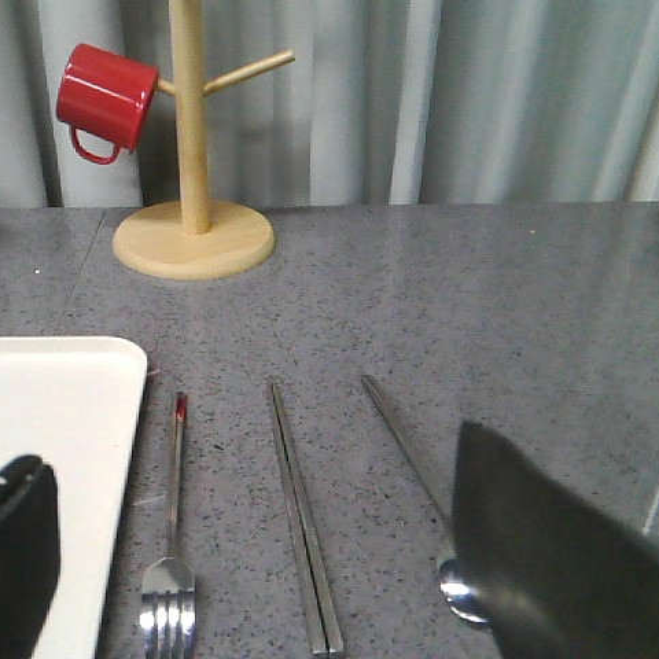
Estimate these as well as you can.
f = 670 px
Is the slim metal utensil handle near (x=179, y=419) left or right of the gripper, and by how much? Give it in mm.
47mm to the left.
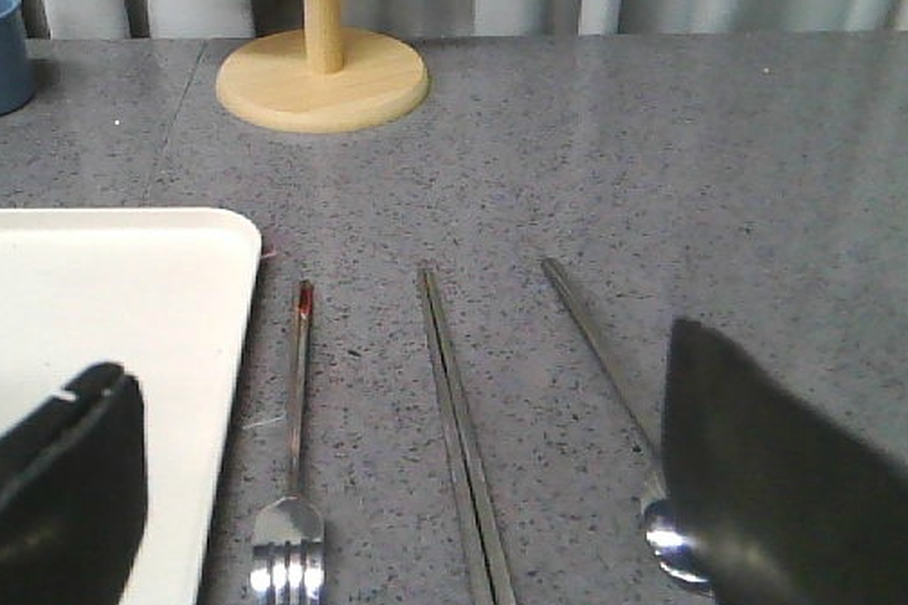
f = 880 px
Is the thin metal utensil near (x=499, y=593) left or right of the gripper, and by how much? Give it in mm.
32mm to the right.
